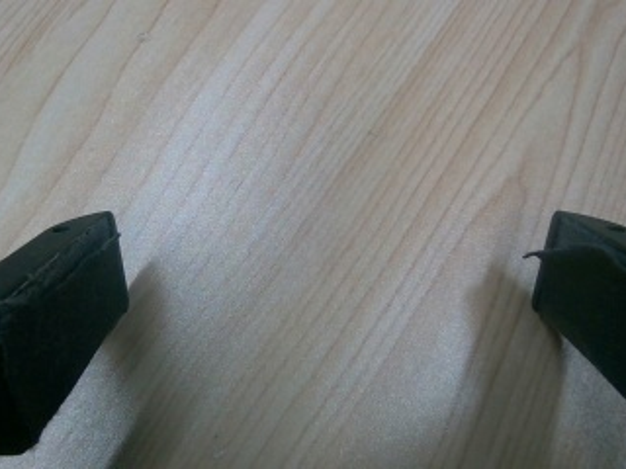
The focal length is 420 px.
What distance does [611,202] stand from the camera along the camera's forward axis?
0.108 m

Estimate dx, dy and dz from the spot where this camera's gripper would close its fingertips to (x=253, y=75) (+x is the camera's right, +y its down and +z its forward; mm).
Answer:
(-23, -52, 7)

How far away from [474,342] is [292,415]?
0.137 feet

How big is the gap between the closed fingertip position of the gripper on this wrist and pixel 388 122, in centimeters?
3.9

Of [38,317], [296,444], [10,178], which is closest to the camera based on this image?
[38,317]

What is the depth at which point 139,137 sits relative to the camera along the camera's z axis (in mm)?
110

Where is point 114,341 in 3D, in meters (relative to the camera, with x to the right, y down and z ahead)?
(-0.043, 0.023, 0.090)

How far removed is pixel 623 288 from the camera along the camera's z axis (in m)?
0.067

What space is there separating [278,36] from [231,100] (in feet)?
0.090

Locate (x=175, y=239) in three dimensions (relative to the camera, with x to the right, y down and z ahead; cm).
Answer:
(-3.3, 0.1, 9.9)

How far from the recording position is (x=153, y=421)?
0.275 feet

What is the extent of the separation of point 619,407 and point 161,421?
3.67 inches

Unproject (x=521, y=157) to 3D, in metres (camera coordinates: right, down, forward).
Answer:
(0.054, -0.020, 0.112)

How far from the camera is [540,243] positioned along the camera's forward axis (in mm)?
102

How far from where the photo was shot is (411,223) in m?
0.103

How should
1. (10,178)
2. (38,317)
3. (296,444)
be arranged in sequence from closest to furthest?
(38,317), (296,444), (10,178)

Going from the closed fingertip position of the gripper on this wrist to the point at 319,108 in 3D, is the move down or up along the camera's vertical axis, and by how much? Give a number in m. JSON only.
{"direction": "up", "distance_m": 0.041}

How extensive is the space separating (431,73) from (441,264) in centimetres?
5.8

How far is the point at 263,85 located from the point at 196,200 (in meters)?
0.039

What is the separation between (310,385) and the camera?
8.8cm

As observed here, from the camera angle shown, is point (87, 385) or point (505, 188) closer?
point (87, 385)

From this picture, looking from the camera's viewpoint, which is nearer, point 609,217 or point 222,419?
point 222,419

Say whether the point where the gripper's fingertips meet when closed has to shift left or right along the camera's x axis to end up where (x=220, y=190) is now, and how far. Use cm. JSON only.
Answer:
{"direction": "left", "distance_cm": 3.0}

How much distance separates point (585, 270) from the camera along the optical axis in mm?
75

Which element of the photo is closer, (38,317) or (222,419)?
(38,317)

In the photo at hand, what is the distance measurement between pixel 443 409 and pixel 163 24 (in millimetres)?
129

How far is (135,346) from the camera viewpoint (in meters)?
0.089
